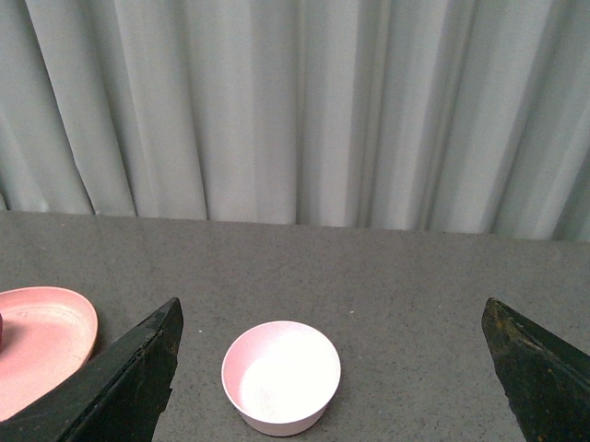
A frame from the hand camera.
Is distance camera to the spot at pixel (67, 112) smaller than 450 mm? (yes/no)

No.

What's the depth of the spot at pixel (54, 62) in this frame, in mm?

561 mm.

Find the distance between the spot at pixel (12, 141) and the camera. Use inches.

25.7 in.

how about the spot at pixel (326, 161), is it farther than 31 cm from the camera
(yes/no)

Yes.

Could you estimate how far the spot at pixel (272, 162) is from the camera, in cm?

65.3 cm.

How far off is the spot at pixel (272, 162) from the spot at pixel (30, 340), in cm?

43.5 cm.

